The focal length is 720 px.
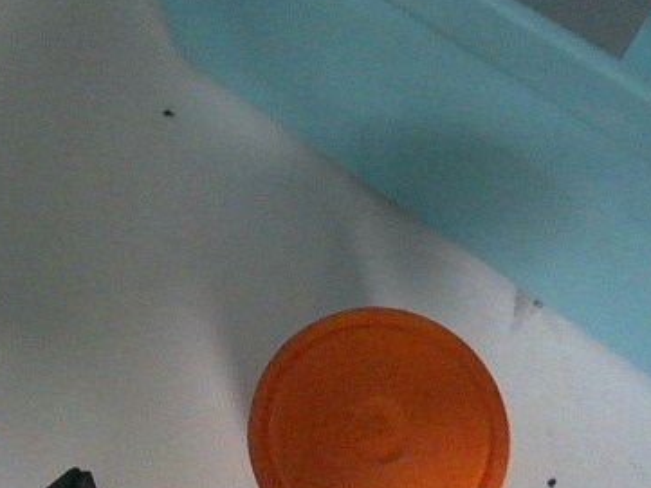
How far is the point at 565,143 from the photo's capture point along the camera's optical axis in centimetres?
15.4

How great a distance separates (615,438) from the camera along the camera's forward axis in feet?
0.67

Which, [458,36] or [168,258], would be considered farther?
[168,258]

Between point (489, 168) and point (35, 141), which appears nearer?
point (489, 168)

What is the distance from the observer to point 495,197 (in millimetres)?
189

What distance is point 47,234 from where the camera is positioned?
0.731 ft

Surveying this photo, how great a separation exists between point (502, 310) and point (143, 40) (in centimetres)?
15.4

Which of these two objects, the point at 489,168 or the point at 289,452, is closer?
the point at 289,452

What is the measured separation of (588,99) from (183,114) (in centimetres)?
14.4

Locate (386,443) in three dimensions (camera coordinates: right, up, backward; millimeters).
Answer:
(11, -35, -122)

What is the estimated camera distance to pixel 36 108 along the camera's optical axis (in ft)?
0.80

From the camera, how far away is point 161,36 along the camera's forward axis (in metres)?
0.26

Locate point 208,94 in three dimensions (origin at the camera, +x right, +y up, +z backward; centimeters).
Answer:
(-4.0, 5.0, -24.8)

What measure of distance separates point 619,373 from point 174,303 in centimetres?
13.4

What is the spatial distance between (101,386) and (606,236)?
0.462ft

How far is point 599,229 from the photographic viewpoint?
0.557ft

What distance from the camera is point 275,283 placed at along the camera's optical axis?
0.719 feet
